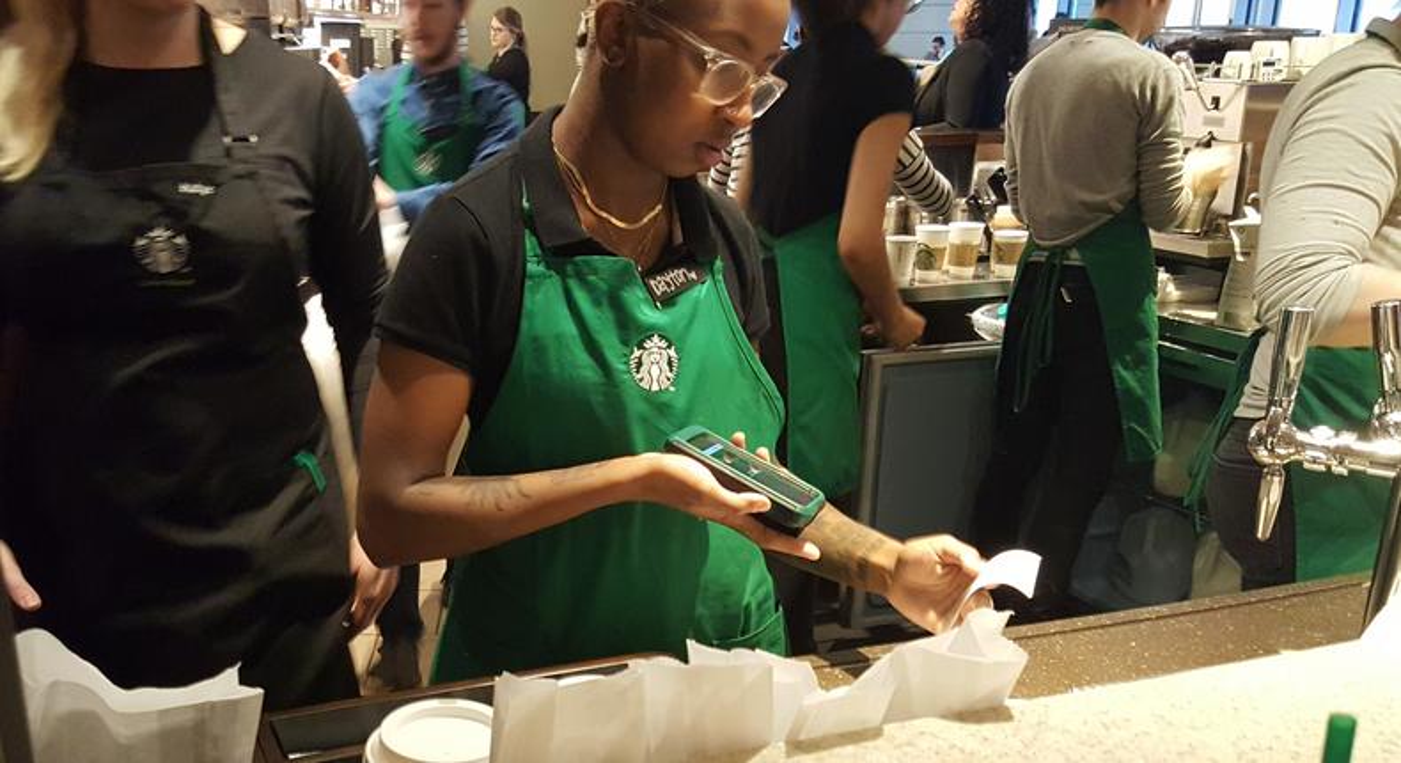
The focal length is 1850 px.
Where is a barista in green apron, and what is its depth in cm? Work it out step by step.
Location: (1080, 298)
Edge pixels: (1043, 613), (1112, 6)
Size in the image = sqrt((1112 - 1043)**2 + (613 - 6)**2) = 611 px
True size ~ 125.7 cm
Depth = focal length * true size / size in the image = 1850 * 125.7 / 611 = 380.6 cm
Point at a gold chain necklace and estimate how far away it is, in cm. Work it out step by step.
Location: (600, 210)
Edge pixels: (555, 157), (646, 224)
Size in the image = sqrt((646 - 555)**2 + (224 - 157)**2) = 113 px
True size ~ 11.9 cm
Depth = focal length * true size / size in the image = 1850 * 11.9 / 113 = 194.8 cm
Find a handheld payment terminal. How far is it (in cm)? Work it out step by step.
Location: (752, 478)
Edge pixels: (678, 432), (816, 515)
Size in the image = sqrt((816 - 678)**2 + (515 - 432)**2) = 161 px
True size ~ 16.1 cm
Depth = focal length * true size / size in the image = 1850 * 16.1 / 161 = 185.0 cm
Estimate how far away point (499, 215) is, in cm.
187.5
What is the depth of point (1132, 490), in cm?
434.5
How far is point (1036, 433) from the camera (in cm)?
409.0
